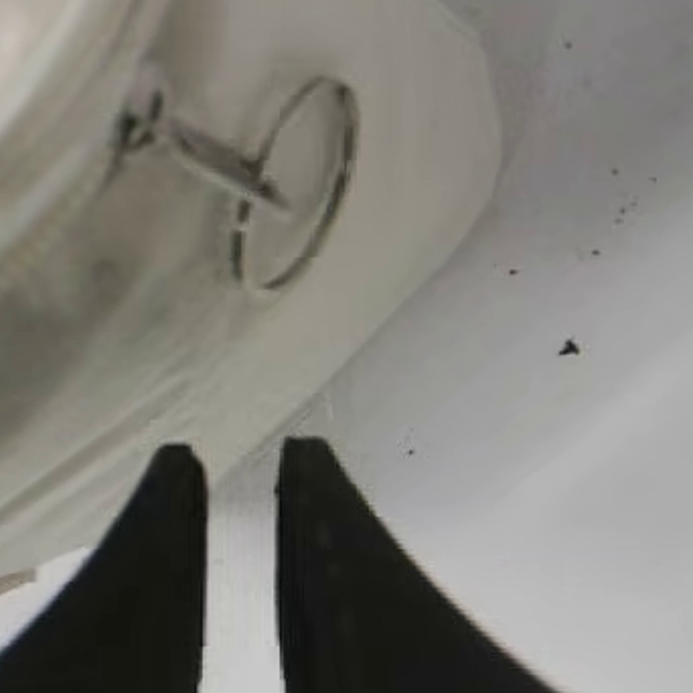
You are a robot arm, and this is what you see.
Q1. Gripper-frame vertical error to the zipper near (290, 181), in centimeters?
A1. up: 3.7 cm

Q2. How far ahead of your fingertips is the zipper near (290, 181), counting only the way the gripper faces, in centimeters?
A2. 2.1 cm

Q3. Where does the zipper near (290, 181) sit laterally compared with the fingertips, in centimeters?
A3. right: 0.7 cm

